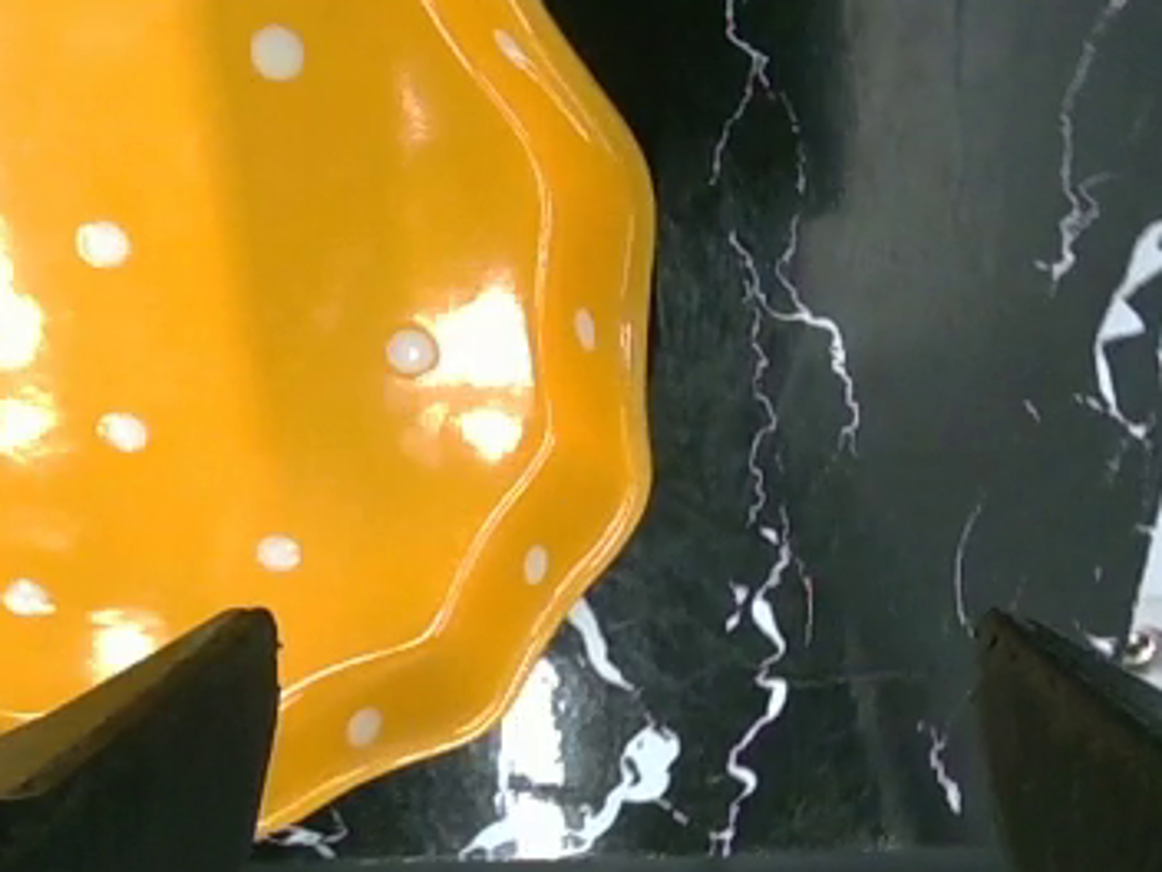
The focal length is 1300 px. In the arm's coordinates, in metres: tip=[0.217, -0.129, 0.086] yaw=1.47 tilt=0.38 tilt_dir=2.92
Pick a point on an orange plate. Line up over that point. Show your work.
Orange plate: pixel (110, 213)
Going straight down, the gripper lands at: (604, 421)
Gap right in the picture ≈ -0.073 m
Gap up in the picture ≈ 0.031 m
Picture right, in the arm's axes = (cos(yaw), sin(yaw)) = (cos(1.47), sin(1.47)) = (0.101, 0.995)
Picture up, in the arm's axes = (-sin(yaw), cos(yaw)) = (-0.995, 0.101)
Move = gap right × picture right + gap up × picture up = -0.073 × (0.101, 0.995) + 0.031 × (-0.995, 0.101) = (-0.038, -0.070) m
Target = tip + move = (0.217, -0.129) + (-0.038, -0.070) = (0.179, -0.199) m
Distance to move = √((-0.038)² + (-0.070)²) = 0.080 m
Lined up to begin with (within 0.02 m)? 0.080 ≥ 0.02, so no
